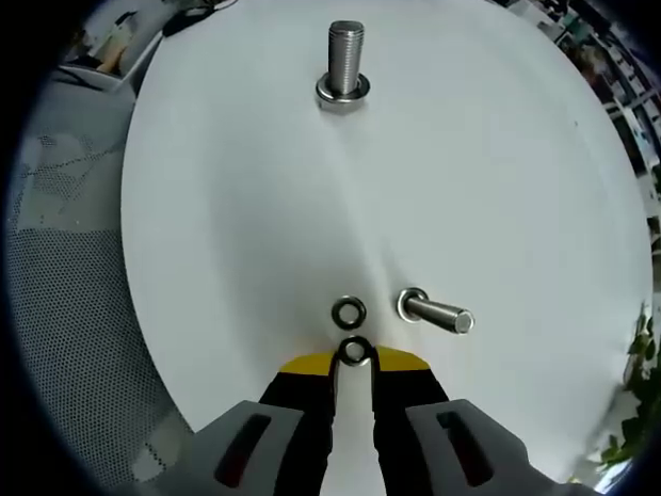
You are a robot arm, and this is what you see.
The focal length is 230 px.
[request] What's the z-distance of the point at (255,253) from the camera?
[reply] 5.0 inches
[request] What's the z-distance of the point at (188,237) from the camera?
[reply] 5.1 inches
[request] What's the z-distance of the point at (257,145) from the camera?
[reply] 5.3 inches
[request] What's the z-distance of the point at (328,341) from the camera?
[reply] 4.8 inches
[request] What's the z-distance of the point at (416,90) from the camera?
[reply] 5.5 inches
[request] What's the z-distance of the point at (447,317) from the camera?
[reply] 2.8 inches
